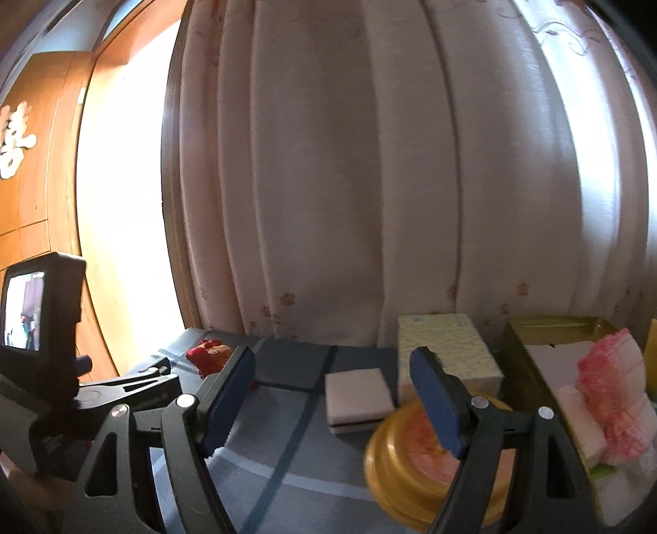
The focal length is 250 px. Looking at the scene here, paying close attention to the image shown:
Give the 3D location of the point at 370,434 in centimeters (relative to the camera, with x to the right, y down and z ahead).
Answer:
(3.5, 13.0, 18.4)

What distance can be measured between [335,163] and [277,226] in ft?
0.32

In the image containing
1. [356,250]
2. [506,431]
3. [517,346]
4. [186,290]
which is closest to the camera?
[506,431]

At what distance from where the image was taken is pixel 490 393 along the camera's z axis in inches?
6.80

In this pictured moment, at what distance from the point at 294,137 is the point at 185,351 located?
1.031ft

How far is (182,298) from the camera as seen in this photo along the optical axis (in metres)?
0.44

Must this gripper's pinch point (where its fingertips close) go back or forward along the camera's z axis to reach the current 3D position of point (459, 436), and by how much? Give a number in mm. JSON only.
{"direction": "back", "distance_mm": 71}

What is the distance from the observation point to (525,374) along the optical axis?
0.17 m

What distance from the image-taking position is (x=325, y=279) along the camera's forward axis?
12.27 inches

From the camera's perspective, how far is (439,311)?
0.30 meters

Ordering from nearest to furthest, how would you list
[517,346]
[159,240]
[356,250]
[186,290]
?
[517,346] → [356,250] → [186,290] → [159,240]

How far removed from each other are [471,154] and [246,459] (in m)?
0.37

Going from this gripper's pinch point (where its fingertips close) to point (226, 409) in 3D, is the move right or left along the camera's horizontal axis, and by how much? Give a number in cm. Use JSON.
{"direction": "left", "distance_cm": 3.8}

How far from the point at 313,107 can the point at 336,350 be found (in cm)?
29.3

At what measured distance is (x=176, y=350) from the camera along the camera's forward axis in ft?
1.01

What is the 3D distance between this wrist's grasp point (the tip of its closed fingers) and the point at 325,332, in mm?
218

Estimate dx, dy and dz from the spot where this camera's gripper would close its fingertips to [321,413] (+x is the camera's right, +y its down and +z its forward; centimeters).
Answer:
(-0.9, 8.6, 8.3)

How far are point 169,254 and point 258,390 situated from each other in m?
0.34

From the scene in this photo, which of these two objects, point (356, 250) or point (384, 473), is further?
point (356, 250)

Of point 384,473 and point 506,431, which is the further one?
point 384,473

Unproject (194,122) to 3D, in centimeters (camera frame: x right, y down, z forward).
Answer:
(-18.0, -21.3, 24.6)

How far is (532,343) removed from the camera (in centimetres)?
25.6

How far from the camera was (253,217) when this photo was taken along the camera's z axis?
0.941ft

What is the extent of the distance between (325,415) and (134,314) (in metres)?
1.04

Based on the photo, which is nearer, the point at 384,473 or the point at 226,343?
the point at 384,473

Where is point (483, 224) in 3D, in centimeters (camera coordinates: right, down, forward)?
(18.0, -6.8, 24.7)

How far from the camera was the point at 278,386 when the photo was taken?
0.25 m
